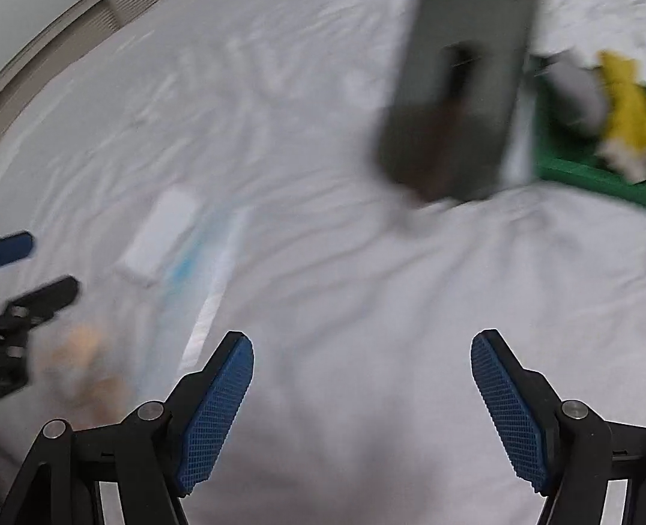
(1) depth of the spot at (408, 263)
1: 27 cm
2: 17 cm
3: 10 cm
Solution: 1
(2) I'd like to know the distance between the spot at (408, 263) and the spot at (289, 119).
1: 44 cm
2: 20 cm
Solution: 2
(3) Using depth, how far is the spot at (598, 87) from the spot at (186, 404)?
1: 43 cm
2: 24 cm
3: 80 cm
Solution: 1
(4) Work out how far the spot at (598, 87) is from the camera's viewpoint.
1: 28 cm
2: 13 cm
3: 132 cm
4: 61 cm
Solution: 1
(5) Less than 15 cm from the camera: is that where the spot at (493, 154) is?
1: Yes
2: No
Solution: 2
